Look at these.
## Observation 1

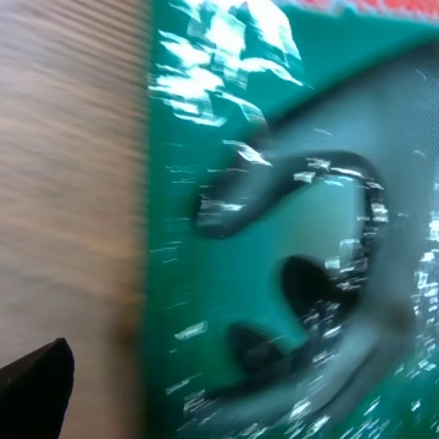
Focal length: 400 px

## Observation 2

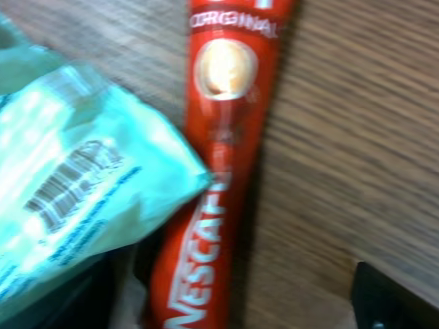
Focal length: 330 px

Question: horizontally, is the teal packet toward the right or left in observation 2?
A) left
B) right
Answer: A) left

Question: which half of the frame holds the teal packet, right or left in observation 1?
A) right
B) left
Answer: A) right

